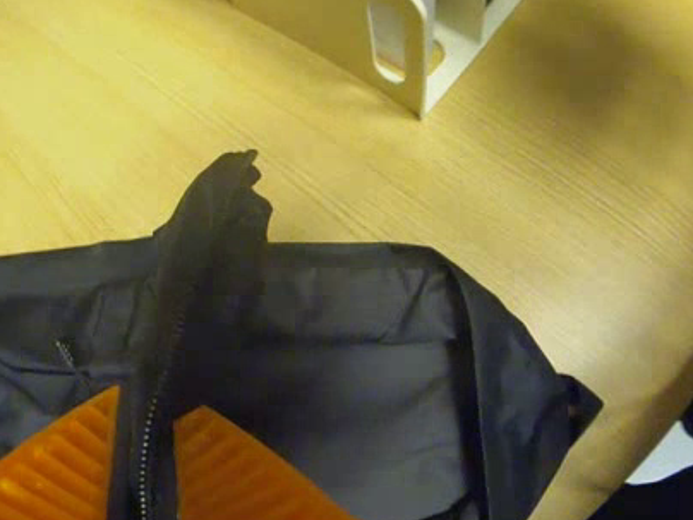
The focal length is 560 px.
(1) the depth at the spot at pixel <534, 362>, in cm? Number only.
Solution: 30.5
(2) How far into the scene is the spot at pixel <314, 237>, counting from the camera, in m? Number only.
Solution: 0.367
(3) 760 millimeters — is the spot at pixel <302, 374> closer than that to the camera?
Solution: yes
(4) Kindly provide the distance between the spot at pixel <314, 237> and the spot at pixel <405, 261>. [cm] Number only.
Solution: 7.3
